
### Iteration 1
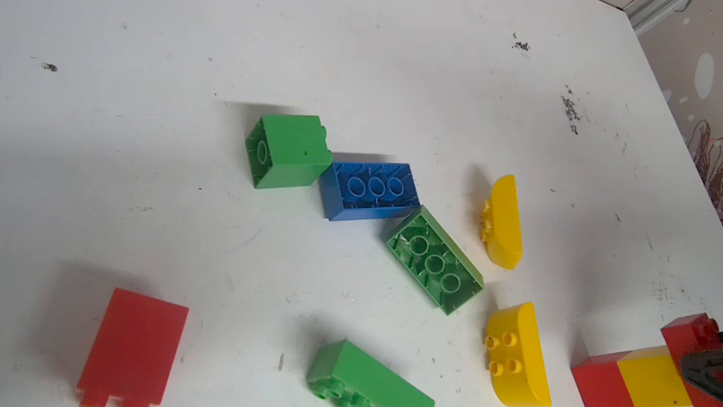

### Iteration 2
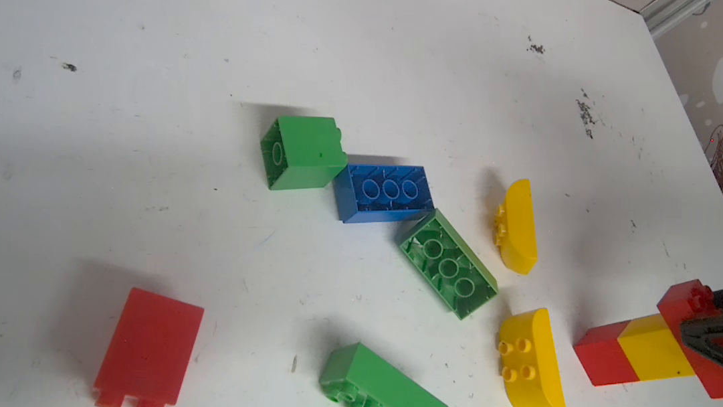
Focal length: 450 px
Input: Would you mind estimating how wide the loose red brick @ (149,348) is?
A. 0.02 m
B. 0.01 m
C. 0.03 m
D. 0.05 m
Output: C
